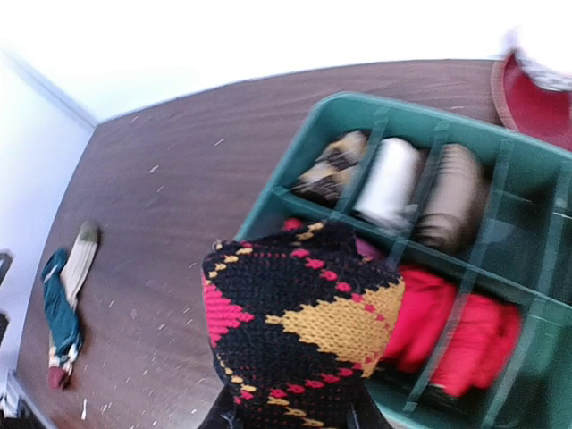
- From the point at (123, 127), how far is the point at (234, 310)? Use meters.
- approx. 0.701 meters
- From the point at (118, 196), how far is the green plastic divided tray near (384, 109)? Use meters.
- approx. 0.476 meters
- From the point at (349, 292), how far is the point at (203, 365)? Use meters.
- approx. 0.308 meters
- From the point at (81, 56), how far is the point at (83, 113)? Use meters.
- approx. 0.244 meters
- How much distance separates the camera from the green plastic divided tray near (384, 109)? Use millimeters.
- approx. 265 millimeters
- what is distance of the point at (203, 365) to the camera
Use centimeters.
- approx. 30.6 centimeters
